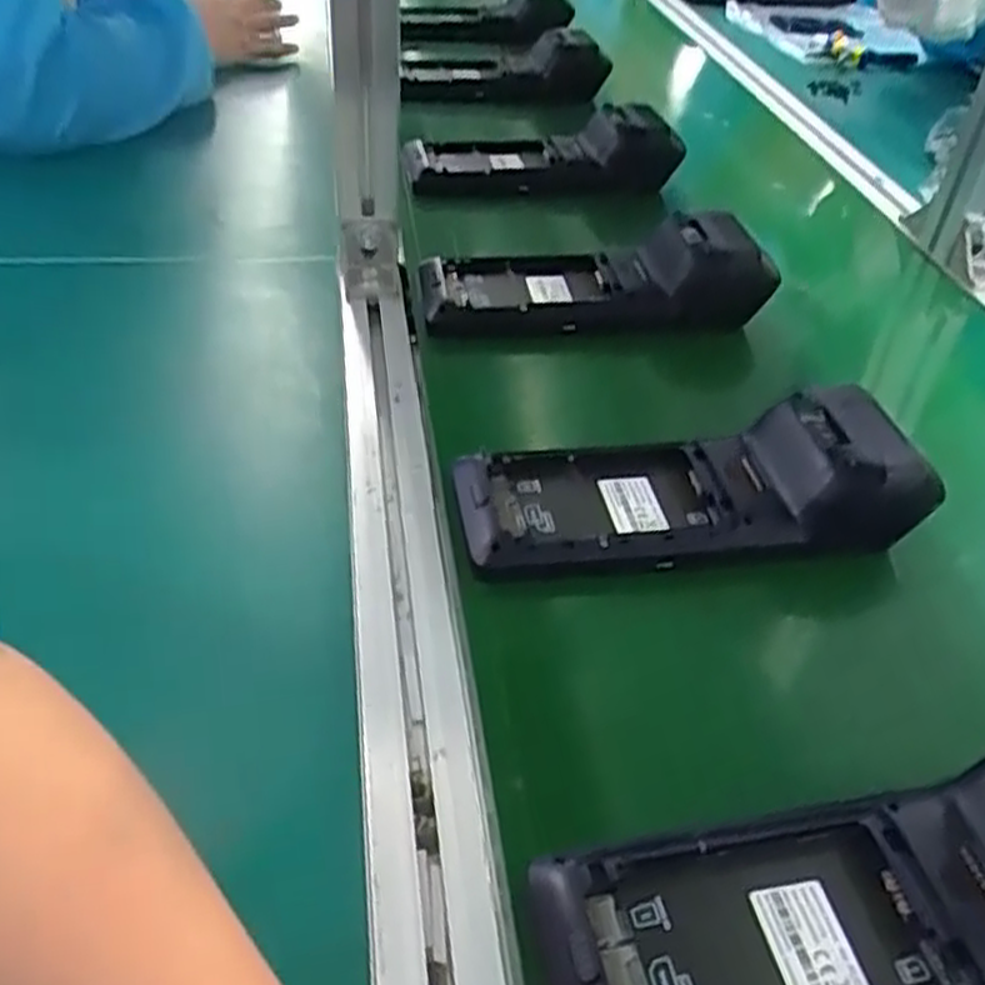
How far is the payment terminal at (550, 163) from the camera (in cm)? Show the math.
Opposite edges: (402, 156), (685, 145)
True size ≈ 21.8 cm
Apparent size = √((685 − 402)² + (156 − 145)²) = 283 px
Focal length ≈ 930 px
Distance from the camera = focal length × true size / apparent size = 930 × 21.8 / 283 = 71.6 cm
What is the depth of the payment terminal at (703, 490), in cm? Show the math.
Opposite edges: (456, 505), (932, 465)
True size ≈ 22.6 cm
Apparent size = √((932 − 456)² + (505 − 465)²) = 478 px
Distance from the camera = focal length × true size / apparent size = 930 × 22.6 / 478 = 44.0 cm
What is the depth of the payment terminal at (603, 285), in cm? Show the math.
Opposite edges: (418, 281), (776, 265)
True size ≈ 22.5 cm
Apparent size = √((776 − 418)² + (281 − 265)²) = 358 px
Distance from the camera = focal length × true size / apparent size = 930 × 22.5 / 358 = 58.4 cm
